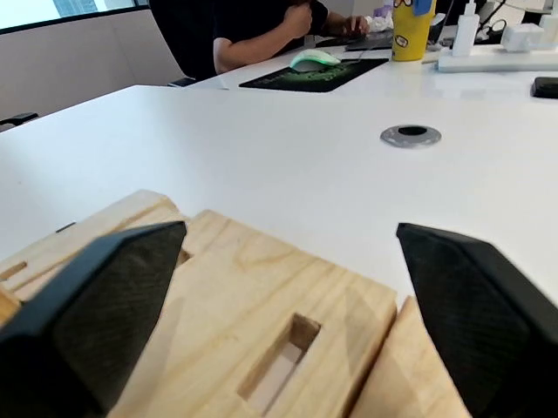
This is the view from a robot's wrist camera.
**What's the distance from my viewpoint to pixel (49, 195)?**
28.8 cm

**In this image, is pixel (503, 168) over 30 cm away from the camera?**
no

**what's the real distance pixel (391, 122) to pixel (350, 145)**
7.9 cm

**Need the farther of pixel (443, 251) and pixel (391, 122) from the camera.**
pixel (391, 122)

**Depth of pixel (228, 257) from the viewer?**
14.5 cm

